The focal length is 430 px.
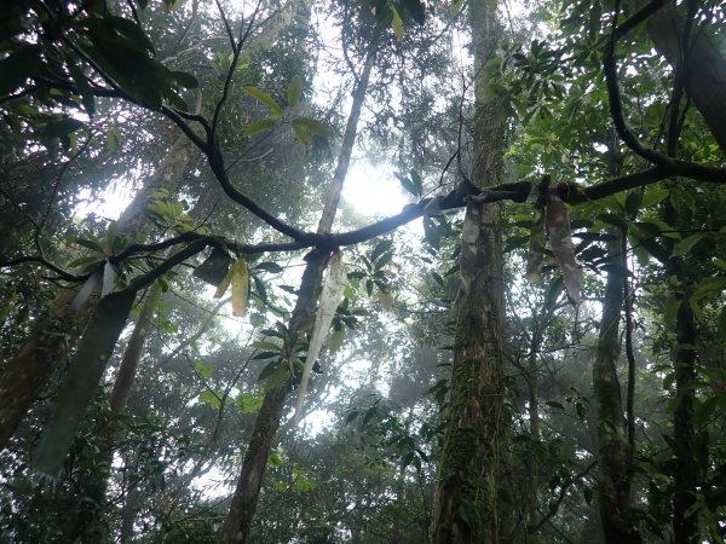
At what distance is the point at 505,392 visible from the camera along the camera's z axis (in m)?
2.57

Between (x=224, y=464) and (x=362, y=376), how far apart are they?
5.20 meters

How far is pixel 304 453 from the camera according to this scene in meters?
10.3

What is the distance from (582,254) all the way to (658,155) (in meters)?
0.61

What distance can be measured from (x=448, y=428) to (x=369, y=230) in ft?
5.88

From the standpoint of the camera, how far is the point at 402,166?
6668mm

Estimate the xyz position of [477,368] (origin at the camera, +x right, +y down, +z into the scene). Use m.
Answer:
(0.68, 0.57, 2.55)

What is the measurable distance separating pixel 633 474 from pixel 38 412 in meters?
6.20

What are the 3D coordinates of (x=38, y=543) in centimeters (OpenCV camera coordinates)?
(-292, 244, 384)

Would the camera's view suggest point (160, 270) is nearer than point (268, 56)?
Yes

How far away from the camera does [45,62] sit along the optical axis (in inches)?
37.5

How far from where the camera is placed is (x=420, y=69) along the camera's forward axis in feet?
18.8

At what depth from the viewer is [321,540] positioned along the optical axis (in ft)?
22.7

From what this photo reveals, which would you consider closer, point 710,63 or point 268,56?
point 710,63

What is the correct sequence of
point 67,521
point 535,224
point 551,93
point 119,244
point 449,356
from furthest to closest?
point 449,356 > point 67,521 > point 551,93 > point 119,244 > point 535,224

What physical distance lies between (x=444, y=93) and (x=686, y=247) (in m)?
5.44

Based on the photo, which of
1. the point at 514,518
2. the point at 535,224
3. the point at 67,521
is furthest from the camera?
the point at 67,521

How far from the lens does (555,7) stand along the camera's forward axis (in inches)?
176

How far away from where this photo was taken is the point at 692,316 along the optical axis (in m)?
2.58

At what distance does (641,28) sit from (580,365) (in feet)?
42.6

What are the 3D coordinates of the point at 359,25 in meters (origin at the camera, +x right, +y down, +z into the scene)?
(-0.03, -2.81, 4.89)

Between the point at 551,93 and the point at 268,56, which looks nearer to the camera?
the point at 551,93

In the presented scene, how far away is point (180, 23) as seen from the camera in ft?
24.6
